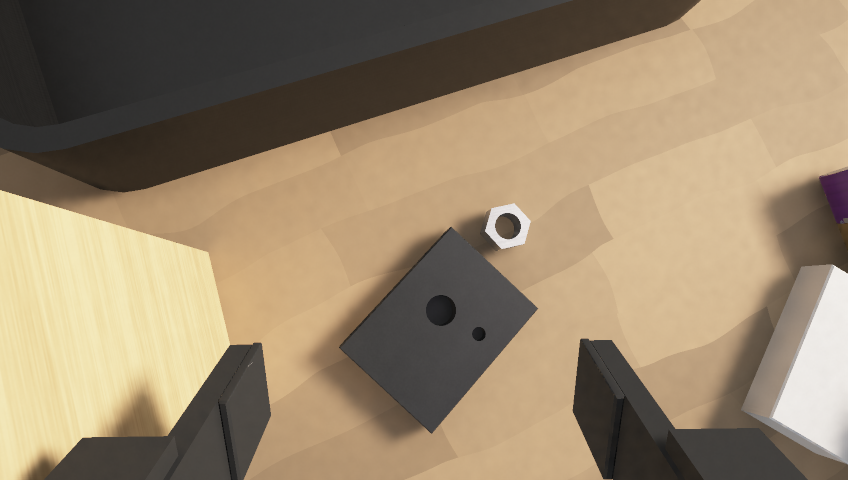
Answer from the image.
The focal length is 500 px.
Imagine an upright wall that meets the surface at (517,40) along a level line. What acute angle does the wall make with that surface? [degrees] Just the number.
0

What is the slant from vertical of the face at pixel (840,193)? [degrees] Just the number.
0

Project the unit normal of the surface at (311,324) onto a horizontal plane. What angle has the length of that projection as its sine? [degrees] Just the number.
0

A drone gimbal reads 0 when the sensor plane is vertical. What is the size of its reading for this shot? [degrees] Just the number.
80

